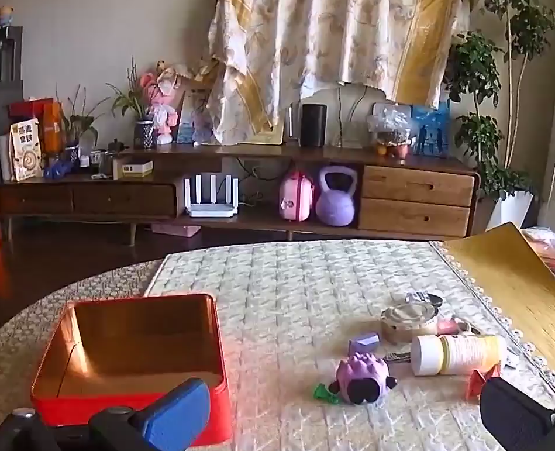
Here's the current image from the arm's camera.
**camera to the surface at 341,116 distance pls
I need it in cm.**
~215.0 cm

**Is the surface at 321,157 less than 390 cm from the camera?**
yes

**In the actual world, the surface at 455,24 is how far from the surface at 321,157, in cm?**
~90.5 cm

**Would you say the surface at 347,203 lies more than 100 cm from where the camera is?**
yes

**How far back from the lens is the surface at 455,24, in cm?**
~178.1 cm

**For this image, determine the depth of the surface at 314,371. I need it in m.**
~0.468 m

